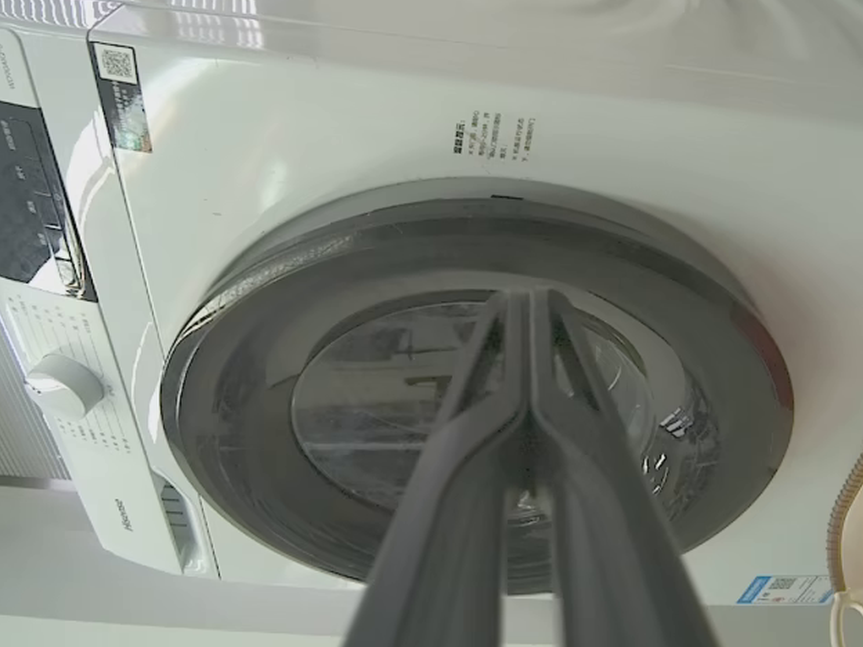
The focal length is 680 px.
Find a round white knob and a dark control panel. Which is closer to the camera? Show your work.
Round white knob: at (65, 386), depth: about 51.9 cm
Dark control panel: at (3, 181), depth: about 42.7 cm
Depths: 42.7 < 51.9
Closer: dark control panel
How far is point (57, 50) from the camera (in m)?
0.378
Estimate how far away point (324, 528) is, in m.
0.582
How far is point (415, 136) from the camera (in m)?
0.401
